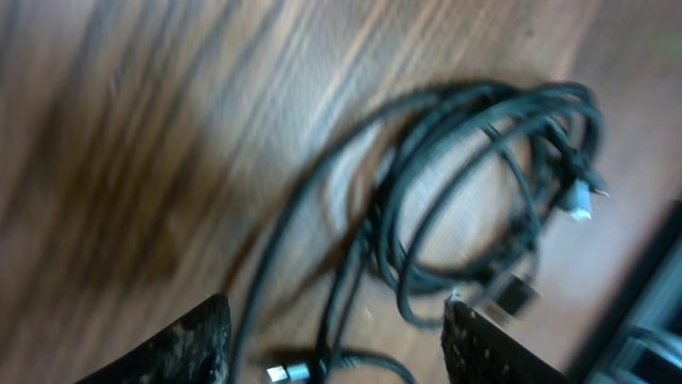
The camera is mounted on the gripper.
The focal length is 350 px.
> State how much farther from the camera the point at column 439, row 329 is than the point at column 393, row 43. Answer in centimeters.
7.2 cm.
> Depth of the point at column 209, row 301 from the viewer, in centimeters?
8.5 cm.
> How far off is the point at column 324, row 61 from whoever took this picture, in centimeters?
10.3 cm.
